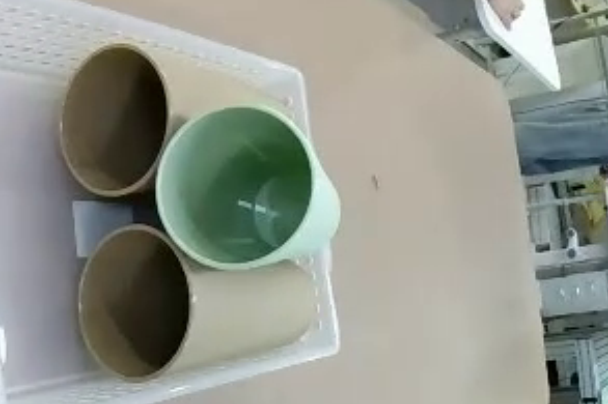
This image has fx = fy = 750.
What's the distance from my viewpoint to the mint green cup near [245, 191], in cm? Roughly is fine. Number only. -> 41
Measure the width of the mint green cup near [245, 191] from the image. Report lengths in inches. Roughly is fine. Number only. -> 4
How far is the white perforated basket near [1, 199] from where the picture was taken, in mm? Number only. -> 374
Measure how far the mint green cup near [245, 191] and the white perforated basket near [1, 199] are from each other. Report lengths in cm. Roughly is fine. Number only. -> 14
